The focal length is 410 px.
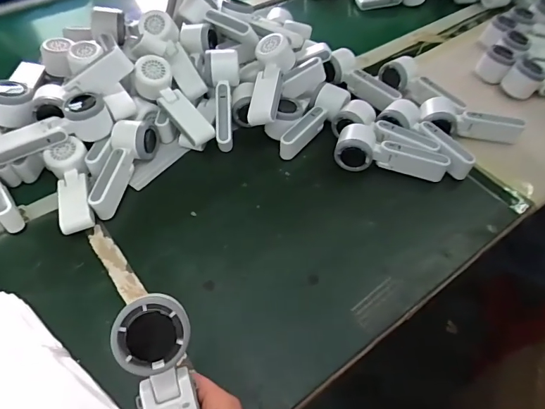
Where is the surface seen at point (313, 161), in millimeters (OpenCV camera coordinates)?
(66, -70, 665)

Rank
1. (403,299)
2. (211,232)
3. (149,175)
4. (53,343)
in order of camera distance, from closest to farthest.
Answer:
(53,343) < (403,299) < (211,232) < (149,175)

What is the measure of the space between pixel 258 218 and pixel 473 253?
0.29 m

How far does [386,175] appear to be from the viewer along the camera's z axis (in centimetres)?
66.2

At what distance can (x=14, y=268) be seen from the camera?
52.3cm

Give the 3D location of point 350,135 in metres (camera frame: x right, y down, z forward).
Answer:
(0.121, -0.108, 0.642)

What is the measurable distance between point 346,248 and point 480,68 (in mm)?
510

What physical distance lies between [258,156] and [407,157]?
0.23 meters

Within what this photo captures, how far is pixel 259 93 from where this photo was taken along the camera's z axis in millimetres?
647

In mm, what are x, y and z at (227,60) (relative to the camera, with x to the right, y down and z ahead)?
(-72, -227, 656)

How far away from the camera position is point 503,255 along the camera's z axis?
3.212 ft

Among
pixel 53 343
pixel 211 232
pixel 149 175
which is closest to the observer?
pixel 53 343

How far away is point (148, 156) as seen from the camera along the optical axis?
2.115ft

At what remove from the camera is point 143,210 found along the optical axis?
1.945 feet

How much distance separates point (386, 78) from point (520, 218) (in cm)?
33.5

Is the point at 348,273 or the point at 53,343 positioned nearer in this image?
the point at 53,343

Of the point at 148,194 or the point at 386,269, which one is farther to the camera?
the point at 148,194

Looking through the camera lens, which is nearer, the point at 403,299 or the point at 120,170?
the point at 403,299

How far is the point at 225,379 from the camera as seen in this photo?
454 mm

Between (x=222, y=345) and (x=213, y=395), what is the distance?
13.4cm

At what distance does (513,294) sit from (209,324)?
794 millimetres

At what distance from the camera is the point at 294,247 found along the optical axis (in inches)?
21.62

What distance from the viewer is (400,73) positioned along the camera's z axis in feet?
2.41
